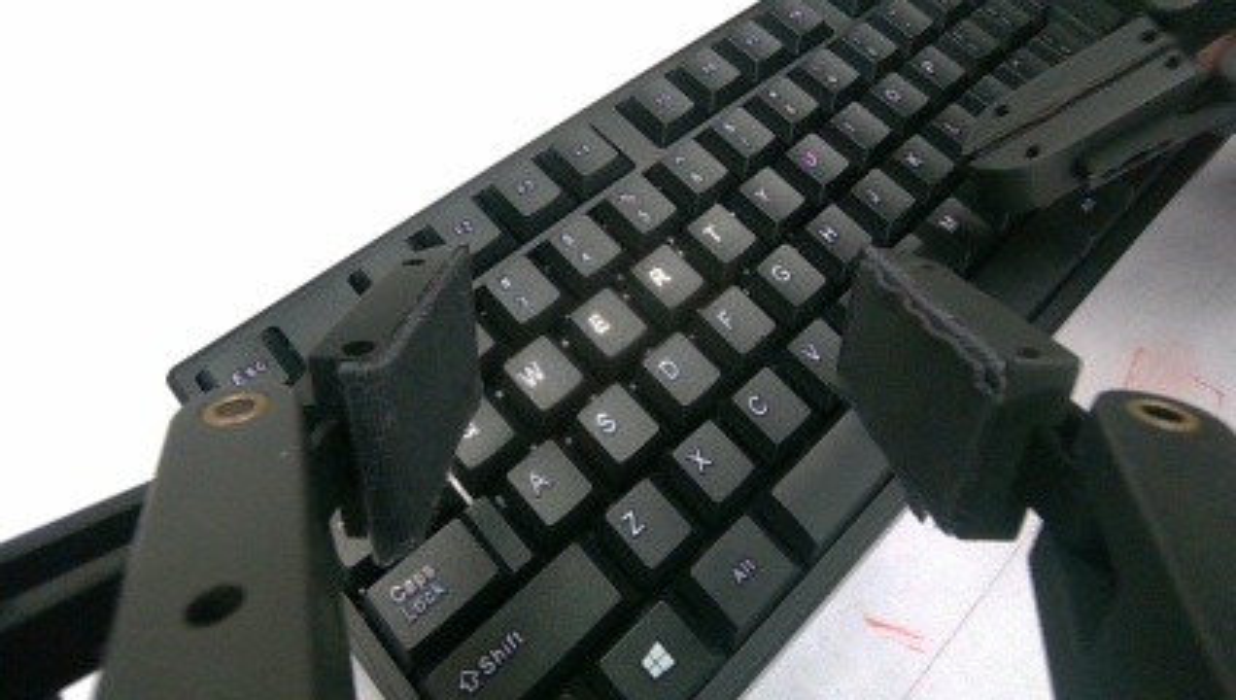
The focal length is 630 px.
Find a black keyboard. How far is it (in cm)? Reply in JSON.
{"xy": [674, 497], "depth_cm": 13.2}
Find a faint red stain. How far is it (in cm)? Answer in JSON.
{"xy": [902, 634], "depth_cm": 13.8}
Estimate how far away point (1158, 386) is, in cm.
16.9
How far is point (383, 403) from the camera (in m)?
0.07
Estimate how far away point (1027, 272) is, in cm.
16.1
